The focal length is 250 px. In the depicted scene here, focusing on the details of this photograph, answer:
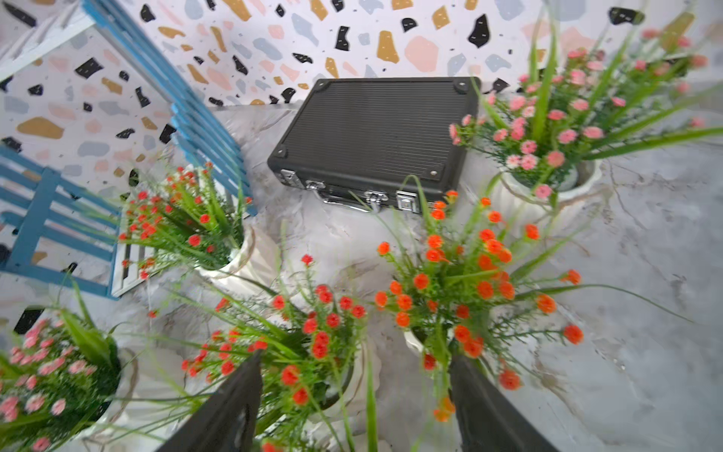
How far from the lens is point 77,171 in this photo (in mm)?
565

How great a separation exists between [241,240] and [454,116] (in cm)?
32.2

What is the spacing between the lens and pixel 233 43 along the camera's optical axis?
0.534 metres

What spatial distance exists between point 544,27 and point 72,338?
64.9cm

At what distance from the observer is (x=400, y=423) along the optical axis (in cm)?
25.8

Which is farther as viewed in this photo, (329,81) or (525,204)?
(329,81)

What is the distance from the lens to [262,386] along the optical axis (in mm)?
97

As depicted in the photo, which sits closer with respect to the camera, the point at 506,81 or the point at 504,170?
the point at 504,170

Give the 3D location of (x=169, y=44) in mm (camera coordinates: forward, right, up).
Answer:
(583, -431, 388)

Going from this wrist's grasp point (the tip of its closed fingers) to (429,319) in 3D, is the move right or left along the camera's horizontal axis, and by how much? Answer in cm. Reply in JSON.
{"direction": "right", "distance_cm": 4.8}

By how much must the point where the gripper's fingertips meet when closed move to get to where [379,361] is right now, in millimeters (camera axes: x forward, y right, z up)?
(186, 25, -91)

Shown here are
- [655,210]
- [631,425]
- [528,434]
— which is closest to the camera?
[528,434]

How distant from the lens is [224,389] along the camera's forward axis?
7.5cm

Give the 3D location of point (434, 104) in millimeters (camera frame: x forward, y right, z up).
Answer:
(369, 114, 163)

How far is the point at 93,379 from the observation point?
0.252 metres

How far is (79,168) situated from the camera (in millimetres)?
568

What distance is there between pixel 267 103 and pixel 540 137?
622 millimetres

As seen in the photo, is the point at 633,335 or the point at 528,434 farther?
the point at 633,335

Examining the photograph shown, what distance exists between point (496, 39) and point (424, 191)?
0.270 meters

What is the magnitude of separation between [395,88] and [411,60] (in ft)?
0.298

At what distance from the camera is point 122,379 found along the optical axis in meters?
0.285

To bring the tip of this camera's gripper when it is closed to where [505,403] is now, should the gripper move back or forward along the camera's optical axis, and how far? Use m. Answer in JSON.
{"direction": "back", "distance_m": 0.026}

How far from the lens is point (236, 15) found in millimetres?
482

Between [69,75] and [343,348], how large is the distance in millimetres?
811

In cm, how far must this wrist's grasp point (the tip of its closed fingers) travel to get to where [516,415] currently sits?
5.1

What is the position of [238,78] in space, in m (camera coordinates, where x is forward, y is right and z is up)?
(0.610, -0.284, 0.327)

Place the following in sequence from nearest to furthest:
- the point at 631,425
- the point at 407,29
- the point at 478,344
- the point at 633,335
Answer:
the point at 478,344
the point at 631,425
the point at 633,335
the point at 407,29
